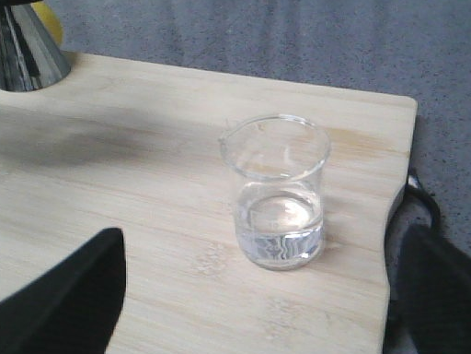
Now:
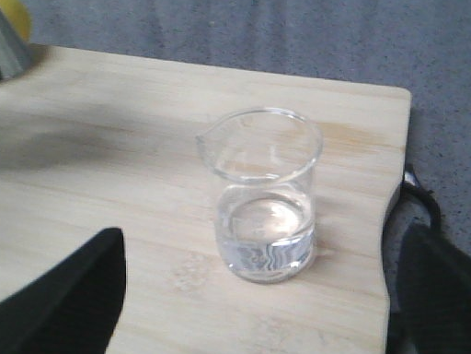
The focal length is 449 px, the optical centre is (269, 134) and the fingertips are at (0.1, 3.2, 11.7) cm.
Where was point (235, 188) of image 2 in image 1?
[253, 185]
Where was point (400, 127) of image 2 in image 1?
[405, 134]
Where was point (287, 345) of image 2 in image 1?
[297, 323]
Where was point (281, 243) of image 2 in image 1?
[293, 236]
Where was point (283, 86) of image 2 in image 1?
[296, 93]
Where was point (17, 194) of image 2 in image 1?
[56, 188]
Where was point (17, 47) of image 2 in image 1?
[58, 57]
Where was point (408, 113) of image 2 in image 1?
[414, 121]
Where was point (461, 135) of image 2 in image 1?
[464, 143]
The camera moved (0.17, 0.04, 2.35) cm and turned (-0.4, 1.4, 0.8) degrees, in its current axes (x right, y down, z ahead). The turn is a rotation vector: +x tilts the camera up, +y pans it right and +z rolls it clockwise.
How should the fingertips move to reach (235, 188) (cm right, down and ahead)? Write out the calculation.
Match in image 1: (253, 185)
Lens distortion: small
With the camera's turn undone = (253, 185) rotated by (0.4, -1.4, -0.8) degrees = (243, 182)
Disparity in x = 243 - 235 = 8 px, too small to triangulate
Depth ≈ 18.2 cm
Right of the camera = (x - centre x) * depth / focal length = (235 - 269) * 18.2 / 449 = -1.4 cm
Down from the camera = (y - centre y) * depth / focal length = (188 - 134) * 18.2 / 449 = 2.2 cm
Offset = (right, down, depth) - fingertips = (-1.4, 2.2, 18.2) - (0.1, 3.2, 11.7) = (-1.5, -1.0, 6.5) cm
Between the fingers? no
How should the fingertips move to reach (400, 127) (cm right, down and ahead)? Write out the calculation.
Match in image 1: (405, 134)
Lens distortion: small
With the camera's turn undone = (405, 134) rotated by (0.4, -1.4, -0.8) degrees = (393, 129)
Disparity in x = 393 - 400 = -7 px, too small to triangulate
Depth ≈ 28.1 cm
Right of the camera = (x - centre x) * depth / focal length = (400 - 269) * 28.1 / 449 = 8.2 cm
Down from the camera = (y - centre y) * depth / focal length = (127 - 134) * 28.1 / 449 = -0.4 cm
Offset = (right, down, depth) - fingertips = (8.2, -0.4, 28.1) - (0.1, 3.2, 11.7) = (8.1, -3.6, 16.4) cm
Between the fingers? no
